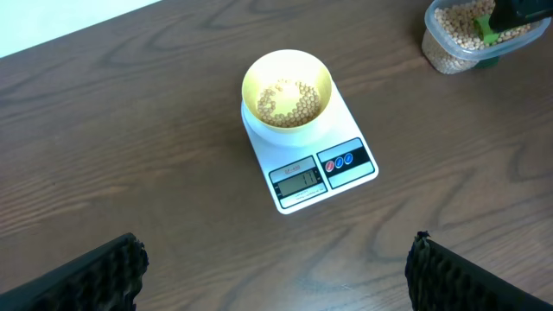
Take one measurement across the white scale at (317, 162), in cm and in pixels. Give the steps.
Physical span ≈ 15.0 cm
Edge pixels: (258, 160), (354, 122)
Apparent span = √((354 - 258)² + (160 - 122)²) = 103 px
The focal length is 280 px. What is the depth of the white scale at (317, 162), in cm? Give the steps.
Distance from the camera = focal length · physical span / apparent span = 280 · 15.0 / 103 = 40.8 cm
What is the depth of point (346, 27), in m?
0.499
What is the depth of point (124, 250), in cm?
8.4
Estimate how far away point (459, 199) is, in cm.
38.6
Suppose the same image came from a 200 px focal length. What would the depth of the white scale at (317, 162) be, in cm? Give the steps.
Distance from the camera = focal length · physical span / apparent span = 200 · 15.0 / 103 = 29.1 cm
